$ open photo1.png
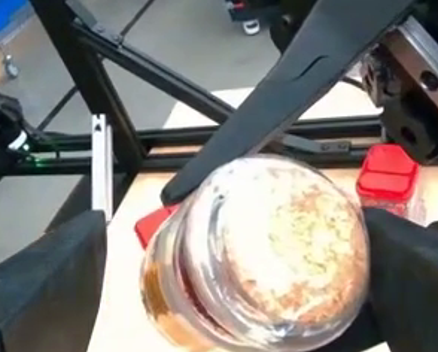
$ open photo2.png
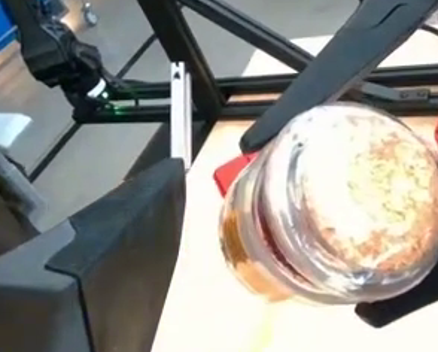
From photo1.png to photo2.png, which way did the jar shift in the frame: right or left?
right

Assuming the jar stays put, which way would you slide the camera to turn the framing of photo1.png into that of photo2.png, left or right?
left

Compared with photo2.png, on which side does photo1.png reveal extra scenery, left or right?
right

